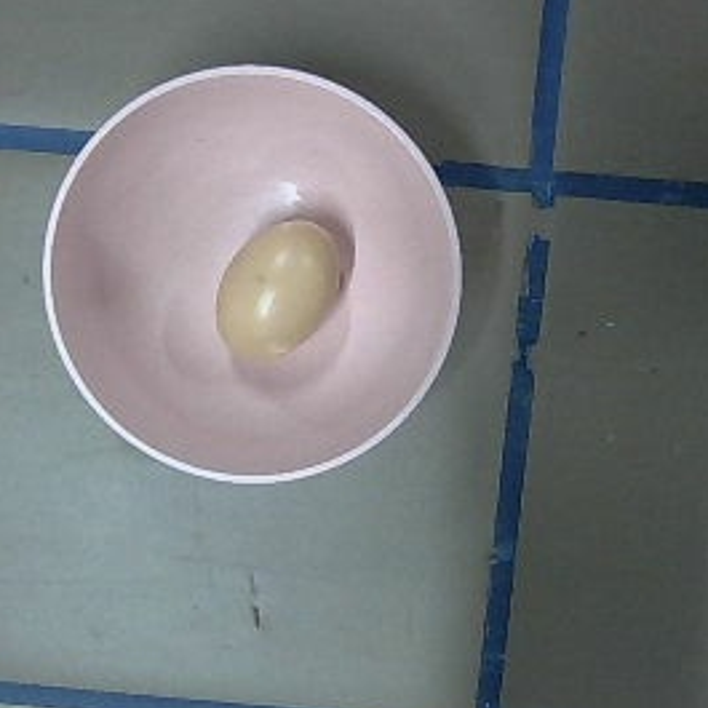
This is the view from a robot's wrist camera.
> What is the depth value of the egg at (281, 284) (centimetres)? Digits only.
46.5
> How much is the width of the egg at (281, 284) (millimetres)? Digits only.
58
